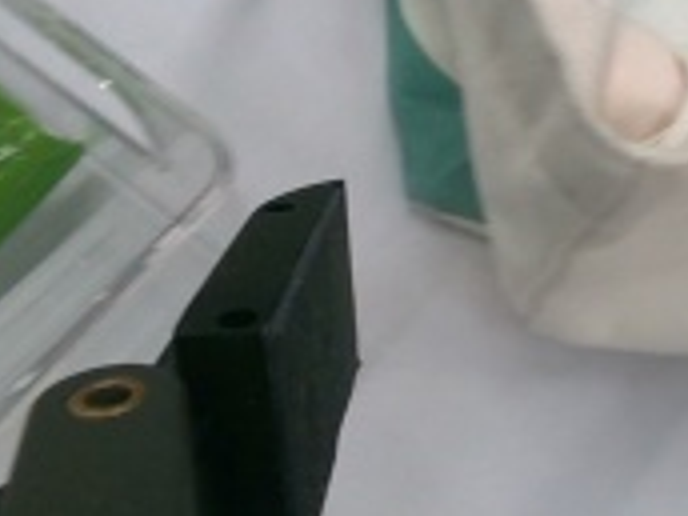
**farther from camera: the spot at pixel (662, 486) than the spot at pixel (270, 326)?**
yes

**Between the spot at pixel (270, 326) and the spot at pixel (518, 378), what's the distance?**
around 15.2 cm

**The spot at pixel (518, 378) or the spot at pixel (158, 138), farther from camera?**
the spot at pixel (158, 138)

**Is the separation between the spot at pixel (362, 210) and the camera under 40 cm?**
yes

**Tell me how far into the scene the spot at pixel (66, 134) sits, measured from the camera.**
around 26.9 cm

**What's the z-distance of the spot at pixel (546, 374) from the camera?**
around 22.2 cm

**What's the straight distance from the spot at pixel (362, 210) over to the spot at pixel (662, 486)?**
around 11.0 cm

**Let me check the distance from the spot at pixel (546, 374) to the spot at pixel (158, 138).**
around 13.2 cm

